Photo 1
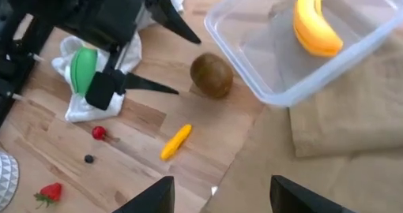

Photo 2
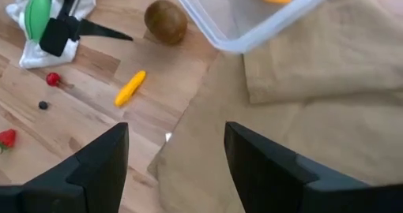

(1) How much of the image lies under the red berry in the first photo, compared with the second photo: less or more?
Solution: Less
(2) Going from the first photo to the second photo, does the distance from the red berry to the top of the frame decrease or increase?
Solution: Decrease
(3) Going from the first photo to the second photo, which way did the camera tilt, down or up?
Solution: Down
